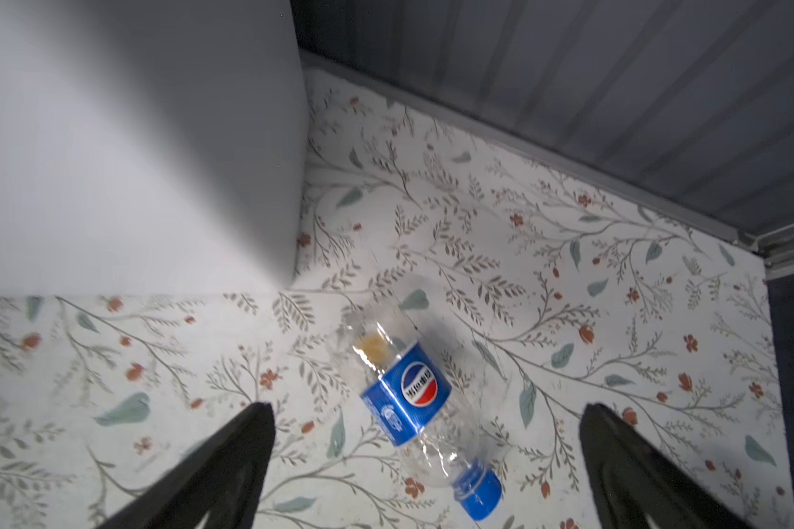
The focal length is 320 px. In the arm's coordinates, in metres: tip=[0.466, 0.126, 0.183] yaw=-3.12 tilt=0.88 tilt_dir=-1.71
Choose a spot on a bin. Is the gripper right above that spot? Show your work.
Bin: at (140, 136)
Going straight down, the gripper lands at: (390, 400)
Offset right in the picture ~ -0.088 m
Offset up in the picture ~ 0.074 m
Picture right, in the arm's axes = (cos(yaw), sin(yaw)) = (cos(-3.12), sin(-3.12)) = (-1.000, -0.022)
Picture up, in the arm's axes = (-sin(yaw), cos(yaw)) = (0.022, -1.000)
Move = offset right * picture right + offset up * picture up = -0.088 * (-1.000, -0.022) + 0.074 * (0.022, -1.000) = (0.090, -0.072) m
Target = tip + move = (0.466, 0.126) + (0.090, -0.072) = (0.556, 0.054) m
Length of the move = sqrt(0.090**2 + (-0.072)**2) = 0.115 m
Lined up (within 0.02 m)? 0.115 >= 0.02, so no
